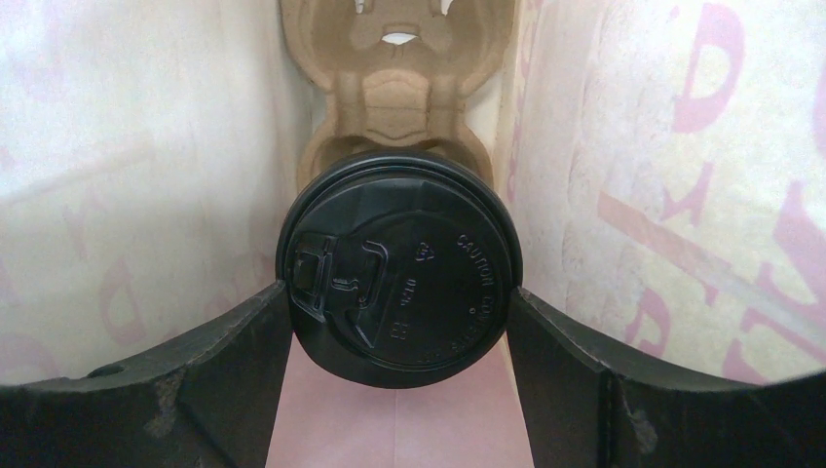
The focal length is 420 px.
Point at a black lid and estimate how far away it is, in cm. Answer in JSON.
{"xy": [399, 258], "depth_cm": 13.8}
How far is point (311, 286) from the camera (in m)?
0.138
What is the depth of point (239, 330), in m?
0.098
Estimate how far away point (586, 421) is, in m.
0.081
